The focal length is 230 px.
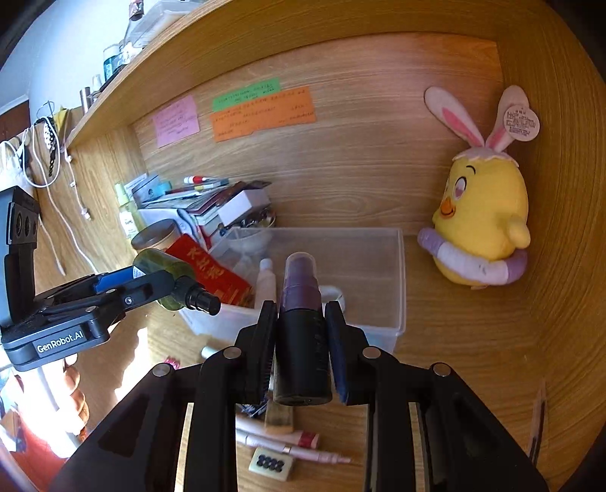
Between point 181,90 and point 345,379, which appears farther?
point 181,90

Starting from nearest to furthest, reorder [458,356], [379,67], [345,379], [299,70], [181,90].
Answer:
[345,379], [458,356], [379,67], [299,70], [181,90]

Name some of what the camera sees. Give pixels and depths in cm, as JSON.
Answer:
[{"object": "purple translucent cap", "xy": [300, 292], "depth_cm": 11.6}, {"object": "small white bottle", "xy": [265, 282], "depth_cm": 32.8}, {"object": "red packet", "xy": [212, 270], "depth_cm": 29.9}]

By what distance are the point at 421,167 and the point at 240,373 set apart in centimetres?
36.8

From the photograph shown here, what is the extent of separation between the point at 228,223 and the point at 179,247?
5.51 inches

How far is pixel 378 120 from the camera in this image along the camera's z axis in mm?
298

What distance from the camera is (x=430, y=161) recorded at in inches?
11.94

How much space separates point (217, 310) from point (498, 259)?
27.8 cm

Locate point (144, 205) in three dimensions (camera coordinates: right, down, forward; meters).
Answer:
(-0.323, -0.096, 0.405)

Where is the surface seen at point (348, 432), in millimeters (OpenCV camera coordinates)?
(43, 159, 156)

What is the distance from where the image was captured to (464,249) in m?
0.209

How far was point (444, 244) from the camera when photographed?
0.222 meters

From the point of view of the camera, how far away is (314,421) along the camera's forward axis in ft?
0.567

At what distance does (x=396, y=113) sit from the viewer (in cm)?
28.1

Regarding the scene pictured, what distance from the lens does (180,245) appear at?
28.0 centimetres

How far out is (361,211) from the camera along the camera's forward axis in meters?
0.396

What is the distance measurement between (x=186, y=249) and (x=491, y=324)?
0.398 metres

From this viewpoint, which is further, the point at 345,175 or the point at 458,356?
the point at 345,175
